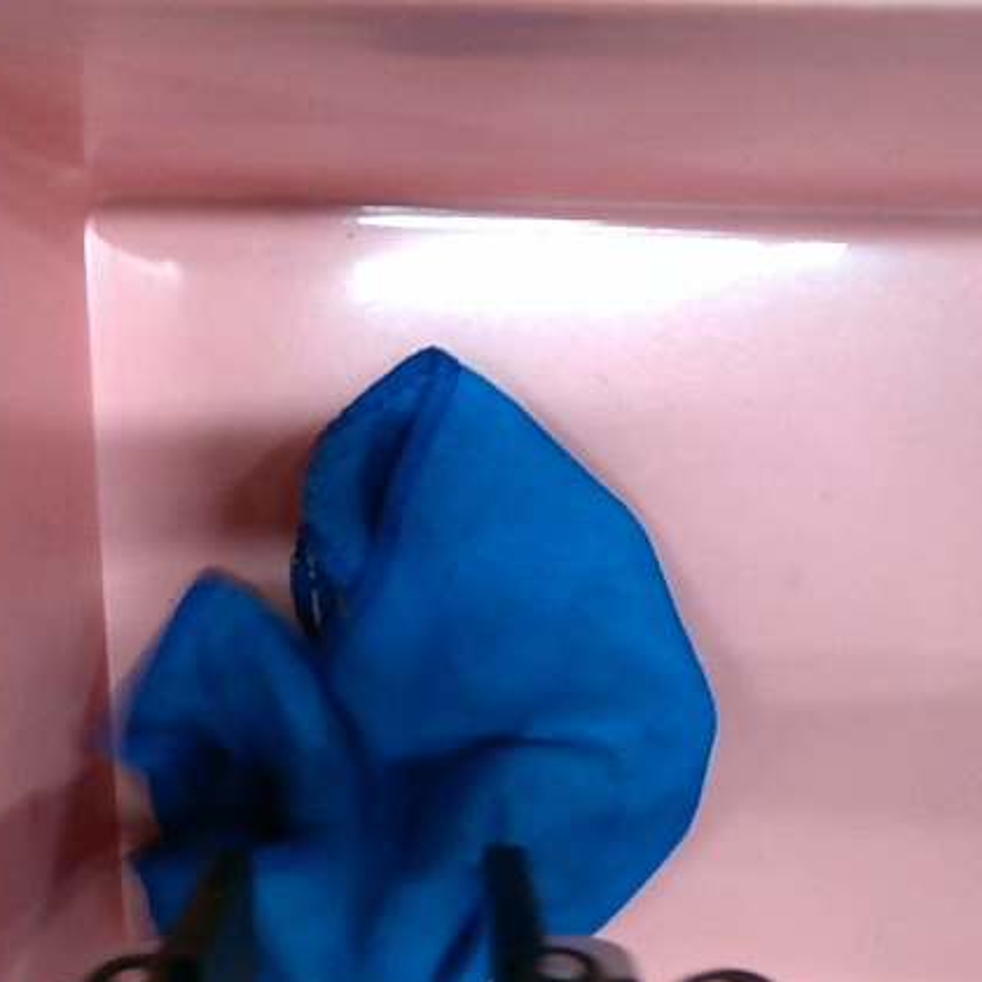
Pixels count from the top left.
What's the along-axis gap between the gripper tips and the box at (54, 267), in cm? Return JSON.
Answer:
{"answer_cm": 4.2}
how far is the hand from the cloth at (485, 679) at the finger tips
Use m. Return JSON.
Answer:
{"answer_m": 0.060}
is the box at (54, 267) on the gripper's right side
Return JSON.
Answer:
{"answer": false}
